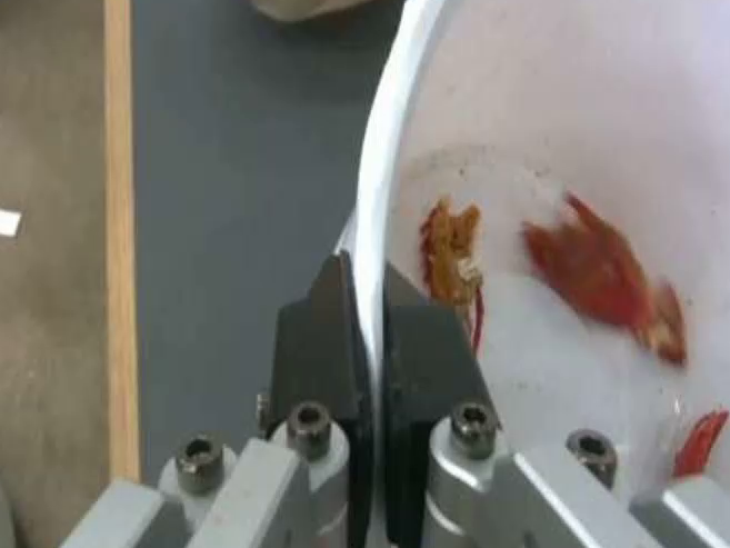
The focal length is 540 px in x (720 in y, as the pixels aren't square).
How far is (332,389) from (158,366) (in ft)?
0.79

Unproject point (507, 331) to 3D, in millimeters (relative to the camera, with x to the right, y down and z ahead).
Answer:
(54, 17, 213)

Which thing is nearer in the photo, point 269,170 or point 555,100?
point 555,100

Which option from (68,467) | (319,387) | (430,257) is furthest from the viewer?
(68,467)

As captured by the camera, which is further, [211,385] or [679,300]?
[211,385]

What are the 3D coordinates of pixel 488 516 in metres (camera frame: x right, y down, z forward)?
(0.019, 0.028, 0.084)

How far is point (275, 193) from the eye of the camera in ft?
1.18

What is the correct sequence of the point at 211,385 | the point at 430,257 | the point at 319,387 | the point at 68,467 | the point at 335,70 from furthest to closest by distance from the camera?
the point at 68,467 > the point at 335,70 > the point at 211,385 > the point at 430,257 > the point at 319,387

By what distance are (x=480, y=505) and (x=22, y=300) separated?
125.9cm

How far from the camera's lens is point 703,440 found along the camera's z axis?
8.28 inches

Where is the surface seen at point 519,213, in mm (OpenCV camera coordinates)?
(60, -18, 218)

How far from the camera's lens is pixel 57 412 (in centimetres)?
103.1

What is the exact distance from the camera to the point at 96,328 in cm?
110.5

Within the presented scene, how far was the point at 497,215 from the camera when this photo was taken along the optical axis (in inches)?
8.47

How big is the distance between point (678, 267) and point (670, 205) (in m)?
0.02

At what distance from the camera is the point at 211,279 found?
12.95 inches

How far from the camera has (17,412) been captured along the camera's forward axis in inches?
39.81

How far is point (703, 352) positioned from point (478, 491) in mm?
176

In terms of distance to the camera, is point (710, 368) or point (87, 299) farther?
point (87, 299)

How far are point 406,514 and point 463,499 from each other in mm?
14

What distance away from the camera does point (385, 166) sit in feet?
0.40

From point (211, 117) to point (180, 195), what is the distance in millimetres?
53

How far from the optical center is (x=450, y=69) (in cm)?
17.8
